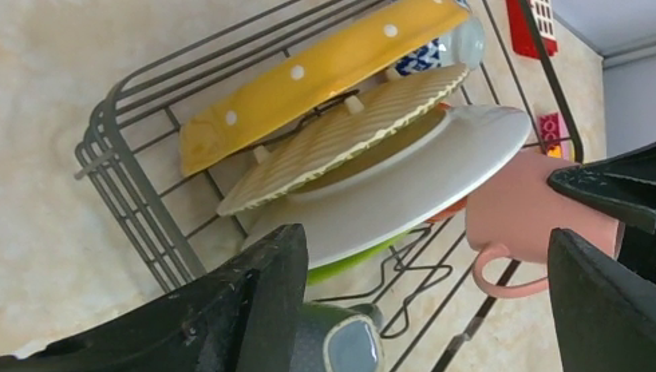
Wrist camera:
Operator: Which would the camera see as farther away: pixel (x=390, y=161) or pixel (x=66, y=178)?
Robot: Pixel (x=66, y=178), I'd say.
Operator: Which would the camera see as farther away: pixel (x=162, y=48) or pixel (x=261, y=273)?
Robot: Pixel (x=162, y=48), I'd say.
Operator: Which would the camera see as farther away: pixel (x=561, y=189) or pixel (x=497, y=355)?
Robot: Pixel (x=497, y=355), I'd say.
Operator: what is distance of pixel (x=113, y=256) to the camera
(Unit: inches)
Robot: 14.6 inches from the camera.
